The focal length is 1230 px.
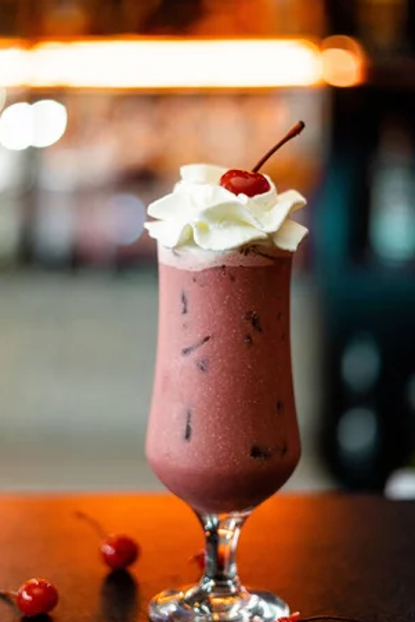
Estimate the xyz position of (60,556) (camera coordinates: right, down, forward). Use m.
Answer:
(-0.12, 0.21, 1.03)

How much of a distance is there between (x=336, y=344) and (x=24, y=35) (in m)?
0.98

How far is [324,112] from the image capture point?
8.82ft

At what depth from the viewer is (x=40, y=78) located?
8.86 ft

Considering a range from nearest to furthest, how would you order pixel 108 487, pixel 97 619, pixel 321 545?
pixel 97 619 < pixel 321 545 < pixel 108 487

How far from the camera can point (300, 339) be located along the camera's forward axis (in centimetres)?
278

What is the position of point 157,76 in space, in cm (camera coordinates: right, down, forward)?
(-11, -53, 275)

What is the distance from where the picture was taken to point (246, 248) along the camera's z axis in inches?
34.5

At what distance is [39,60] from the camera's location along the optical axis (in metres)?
2.70

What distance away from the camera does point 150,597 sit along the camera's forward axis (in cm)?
92

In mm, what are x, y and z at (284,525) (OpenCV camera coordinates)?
(70, 197, 1128)

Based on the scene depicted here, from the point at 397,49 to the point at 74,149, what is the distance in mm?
759

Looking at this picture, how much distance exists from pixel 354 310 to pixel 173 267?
6.21ft

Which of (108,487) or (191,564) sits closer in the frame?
(191,564)

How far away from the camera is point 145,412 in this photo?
285 cm

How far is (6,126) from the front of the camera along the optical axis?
2.76m

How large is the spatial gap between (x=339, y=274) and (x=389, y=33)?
0.54 meters

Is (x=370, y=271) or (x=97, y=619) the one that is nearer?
(x=97, y=619)

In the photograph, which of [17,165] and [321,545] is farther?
[17,165]

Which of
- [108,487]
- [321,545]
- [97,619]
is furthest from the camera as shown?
[108,487]

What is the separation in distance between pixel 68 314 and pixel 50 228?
201mm

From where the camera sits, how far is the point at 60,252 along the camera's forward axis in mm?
2792

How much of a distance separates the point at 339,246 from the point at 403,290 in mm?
204
